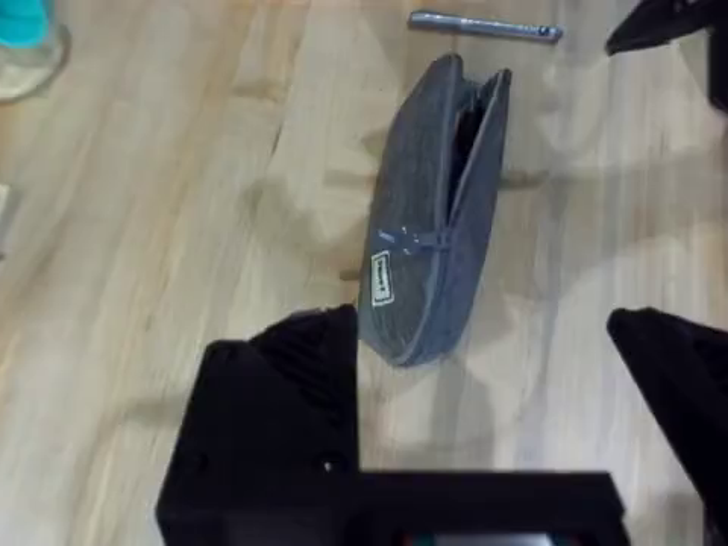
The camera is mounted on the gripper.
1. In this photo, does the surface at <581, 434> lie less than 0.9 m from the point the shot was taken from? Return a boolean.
true
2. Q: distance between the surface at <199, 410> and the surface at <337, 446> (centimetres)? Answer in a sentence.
The surface at <337, 446> lies at a distance from the surface at <199, 410> of about 3 cm.
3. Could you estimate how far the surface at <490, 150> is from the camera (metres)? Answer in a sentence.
From where the picture was taken, the surface at <490, 150> is about 0.38 m away.
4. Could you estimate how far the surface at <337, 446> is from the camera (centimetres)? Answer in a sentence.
The camera sees the surface at <337, 446> at a depth of 11 cm.
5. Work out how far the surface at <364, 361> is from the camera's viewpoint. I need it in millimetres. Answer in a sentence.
The z-distance from the camera to the surface at <364, 361> is 413 mm.
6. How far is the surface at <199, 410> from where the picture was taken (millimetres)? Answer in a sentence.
The estimated depth of the surface at <199, 410> from the camera is 121 mm.
